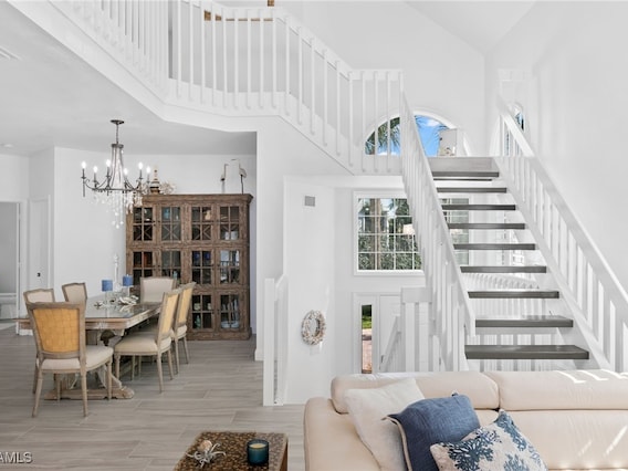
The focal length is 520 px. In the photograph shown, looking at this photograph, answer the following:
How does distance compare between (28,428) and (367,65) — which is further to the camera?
(367,65)

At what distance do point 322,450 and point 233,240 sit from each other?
5.71 m

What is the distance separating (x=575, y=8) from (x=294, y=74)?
385 centimetres

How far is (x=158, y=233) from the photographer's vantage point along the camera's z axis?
25.3ft

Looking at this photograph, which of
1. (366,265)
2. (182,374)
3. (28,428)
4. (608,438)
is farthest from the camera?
(366,265)

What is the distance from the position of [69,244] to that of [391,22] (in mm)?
5955

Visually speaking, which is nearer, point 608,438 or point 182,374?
point 608,438

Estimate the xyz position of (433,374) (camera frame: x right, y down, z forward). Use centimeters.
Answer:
(63, 73, 275)

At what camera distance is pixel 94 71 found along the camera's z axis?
4137 millimetres

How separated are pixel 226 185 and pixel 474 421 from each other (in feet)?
21.1

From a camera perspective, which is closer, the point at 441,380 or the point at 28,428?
the point at 441,380

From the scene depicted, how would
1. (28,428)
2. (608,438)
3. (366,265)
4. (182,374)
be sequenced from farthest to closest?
(366,265)
(182,374)
(28,428)
(608,438)

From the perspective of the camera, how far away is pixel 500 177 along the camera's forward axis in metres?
5.69

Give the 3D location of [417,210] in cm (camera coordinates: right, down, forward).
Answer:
(98, -24, 495)

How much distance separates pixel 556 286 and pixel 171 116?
4303 millimetres

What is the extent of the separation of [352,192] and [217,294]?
8.14 feet

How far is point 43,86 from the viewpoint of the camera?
4589 millimetres

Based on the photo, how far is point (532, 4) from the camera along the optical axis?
6081 mm

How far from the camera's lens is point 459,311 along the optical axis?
360 cm

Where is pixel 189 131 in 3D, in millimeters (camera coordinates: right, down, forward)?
(-1519, -1275, 6343)

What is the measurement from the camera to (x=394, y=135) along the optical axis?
26.2 ft

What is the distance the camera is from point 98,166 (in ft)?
26.1

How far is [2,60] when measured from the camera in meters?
3.89
